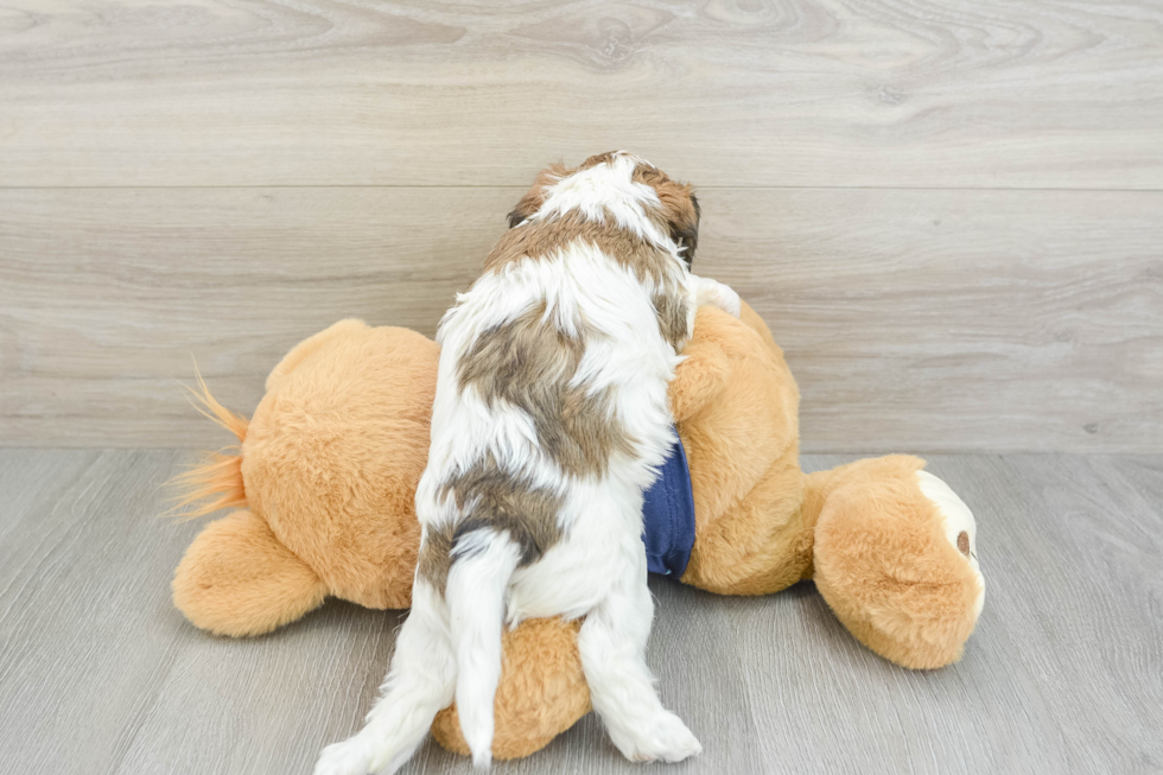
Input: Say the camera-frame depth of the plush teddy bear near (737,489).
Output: Around 62.7 cm.
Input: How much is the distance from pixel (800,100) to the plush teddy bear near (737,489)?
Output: Around 27.1 cm.
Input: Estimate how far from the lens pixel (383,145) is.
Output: Around 73.7 cm.
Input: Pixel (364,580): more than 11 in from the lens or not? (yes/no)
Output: Yes.
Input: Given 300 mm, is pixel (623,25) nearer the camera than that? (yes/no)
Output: No.
